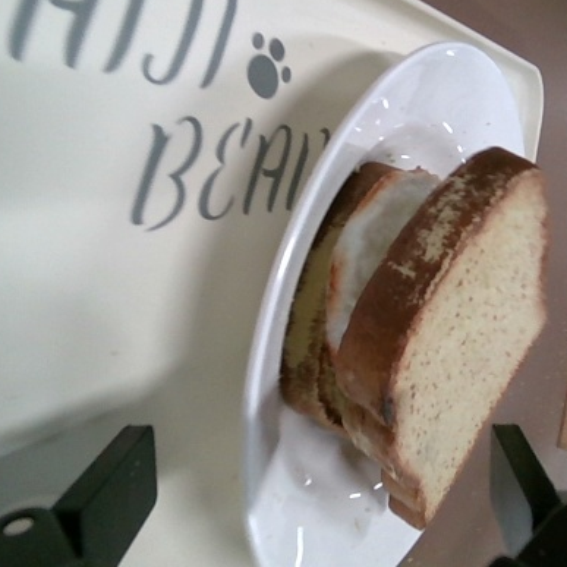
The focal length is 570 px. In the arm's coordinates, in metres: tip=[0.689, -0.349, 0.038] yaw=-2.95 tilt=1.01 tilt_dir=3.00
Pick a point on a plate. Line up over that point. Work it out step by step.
Plate: at (440, 106)
Going straight down, the gripper lands at: (223, 389)
Error right in the image ~ 0.117 m
Error up in the image ~ 0.075 m
Image right, in the arm's axes = (cos(yaw), sin(yaw)) = (cos(-2.95), sin(-2.95)) = (-0.982, -0.190)
Image up, in the arm's axes = (-sin(yaw), cos(yaw)) = (0.190, -0.982)
Move = error right * image right + error up * image up = 0.117 * (-0.982, -0.190) + 0.075 * (0.190, -0.982) = (-0.101, -0.096) m
Goal = tip + move = (0.689, -0.349) + (-0.101, -0.096) = (0.588, -0.445) m
Distance to move = sqrt((-0.101)**2 + (-0.096)**2) = 0.139 m
Already lined up (within 0.02 m)? 0.139 >= 0.02, so no
